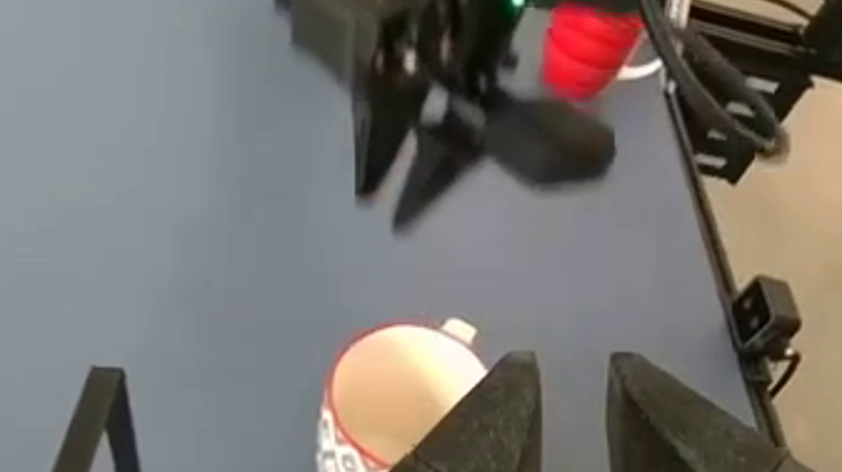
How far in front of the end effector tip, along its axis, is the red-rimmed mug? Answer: Something like 26.9 cm.
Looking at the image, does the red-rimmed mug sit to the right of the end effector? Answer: no
